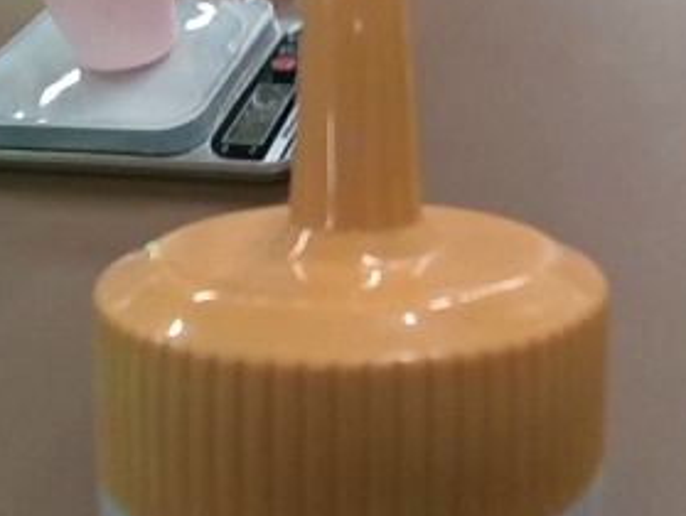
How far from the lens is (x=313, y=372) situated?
83 mm

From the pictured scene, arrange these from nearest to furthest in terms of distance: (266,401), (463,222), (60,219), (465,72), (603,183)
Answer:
1. (266,401)
2. (463,222)
3. (603,183)
4. (60,219)
5. (465,72)

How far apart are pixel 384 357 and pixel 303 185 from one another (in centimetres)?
2.4

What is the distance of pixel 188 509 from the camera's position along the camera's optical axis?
0.089 metres

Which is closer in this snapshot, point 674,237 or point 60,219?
point 674,237

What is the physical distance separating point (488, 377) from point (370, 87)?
32 millimetres

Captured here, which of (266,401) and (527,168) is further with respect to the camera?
(527,168)

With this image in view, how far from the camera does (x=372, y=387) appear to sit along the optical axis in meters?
0.083

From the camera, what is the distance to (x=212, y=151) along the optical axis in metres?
0.473

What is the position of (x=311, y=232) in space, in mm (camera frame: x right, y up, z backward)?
(-3, 3, -102)

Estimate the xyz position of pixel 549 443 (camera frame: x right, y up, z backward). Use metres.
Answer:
(0.020, -0.018, -0.091)

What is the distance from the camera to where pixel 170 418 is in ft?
0.291

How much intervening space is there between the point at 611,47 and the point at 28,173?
13.06 inches

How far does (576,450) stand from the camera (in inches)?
3.73

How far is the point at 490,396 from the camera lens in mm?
86

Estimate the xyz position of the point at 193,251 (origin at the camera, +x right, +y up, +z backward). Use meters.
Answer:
(-0.016, 0.001, -0.104)

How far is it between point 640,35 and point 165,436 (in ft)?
1.691

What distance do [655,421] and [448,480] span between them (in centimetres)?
27.5

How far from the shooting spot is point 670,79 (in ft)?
1.656

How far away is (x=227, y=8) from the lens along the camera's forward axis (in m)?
0.558

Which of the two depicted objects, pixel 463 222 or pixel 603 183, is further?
pixel 603 183

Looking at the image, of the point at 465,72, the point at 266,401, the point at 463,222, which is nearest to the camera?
the point at 266,401

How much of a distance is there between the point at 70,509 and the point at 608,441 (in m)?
0.189
